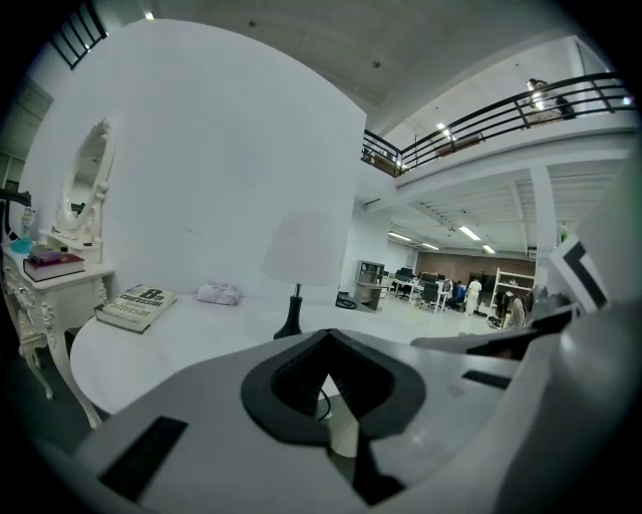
[request] I want to know how far the surface at (196, 267) is from the surface at (242, 299).
[A] 386 millimeters
[B] 874 millimeters
[C] 581 millimeters
[D] 257 millimeters
[reply] [D] 257 millimeters
[request] What's the distance between the surface at (265, 230) and the surface at (370, 133)?
[A] 7397 millimeters
[B] 3383 millimeters
[reply] [B] 3383 millimeters
[request] Now find how far the surface at (364, 345) is from the surface at (384, 234).
[A] 2897 millimeters
[B] 4409 millimeters
[C] 1904 millimeters
[reply] [B] 4409 millimeters
[request] Given the surface at (364, 345) and the surface at (384, 234), return the one closer to the camera.
[A] the surface at (364, 345)
[B] the surface at (384, 234)
[reply] [A] the surface at (364, 345)
[request] How far off is the surface at (242, 299) from whoever took this picture?
[A] 311 millimeters
[B] 622 millimeters
[reply] [B] 622 millimeters
